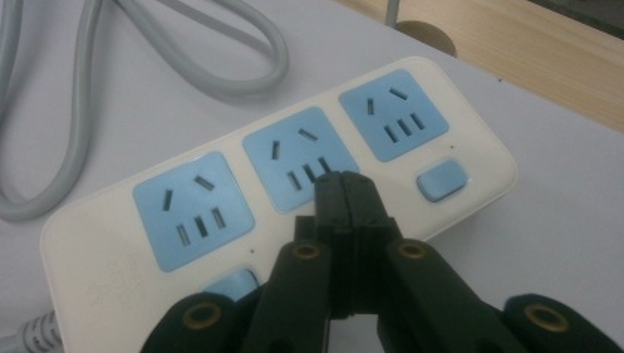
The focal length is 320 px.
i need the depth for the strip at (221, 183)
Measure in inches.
4.5 inches
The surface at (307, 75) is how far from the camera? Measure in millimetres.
171 millimetres
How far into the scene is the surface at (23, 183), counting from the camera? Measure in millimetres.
143 millimetres
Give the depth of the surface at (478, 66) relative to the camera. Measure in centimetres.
20.8 centimetres
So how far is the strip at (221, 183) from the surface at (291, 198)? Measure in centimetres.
2.6 centimetres
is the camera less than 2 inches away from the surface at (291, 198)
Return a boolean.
false
